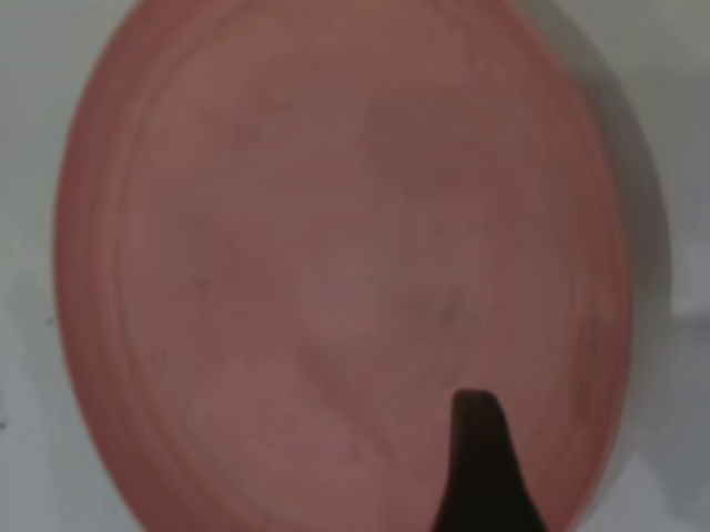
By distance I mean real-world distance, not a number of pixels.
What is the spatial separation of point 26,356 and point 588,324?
255 mm

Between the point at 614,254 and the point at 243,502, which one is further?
the point at 243,502

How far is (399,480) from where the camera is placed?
205 millimetres

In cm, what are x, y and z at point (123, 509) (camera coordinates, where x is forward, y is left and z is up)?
(28.3, 9.4, -9.9)

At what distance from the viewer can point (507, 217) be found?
17.9 centimetres

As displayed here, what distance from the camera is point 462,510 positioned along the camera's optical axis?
0.086 meters

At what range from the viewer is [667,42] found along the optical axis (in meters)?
0.156

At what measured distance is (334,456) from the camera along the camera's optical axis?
218mm

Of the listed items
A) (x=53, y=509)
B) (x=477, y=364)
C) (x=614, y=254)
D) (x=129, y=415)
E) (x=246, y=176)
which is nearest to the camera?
(x=614, y=254)

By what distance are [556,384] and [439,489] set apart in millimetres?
49

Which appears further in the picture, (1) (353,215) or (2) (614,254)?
(1) (353,215)

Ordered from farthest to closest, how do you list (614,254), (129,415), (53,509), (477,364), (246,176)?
(53,509), (129,415), (246,176), (477,364), (614,254)

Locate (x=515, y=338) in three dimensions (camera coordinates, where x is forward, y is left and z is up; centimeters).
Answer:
(18.1, -4.4, -1.8)

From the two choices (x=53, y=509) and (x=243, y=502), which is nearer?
(x=243, y=502)

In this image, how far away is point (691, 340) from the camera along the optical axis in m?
0.158

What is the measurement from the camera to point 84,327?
28.2 centimetres

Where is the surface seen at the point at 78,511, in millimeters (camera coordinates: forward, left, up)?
(301, 120, -106)

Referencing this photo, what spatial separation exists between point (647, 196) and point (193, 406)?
0.563 feet

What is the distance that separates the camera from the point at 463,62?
182 mm

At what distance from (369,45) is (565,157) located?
0.067 metres

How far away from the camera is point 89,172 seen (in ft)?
0.897

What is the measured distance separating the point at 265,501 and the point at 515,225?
0.429 ft

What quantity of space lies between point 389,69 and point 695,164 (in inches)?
3.34
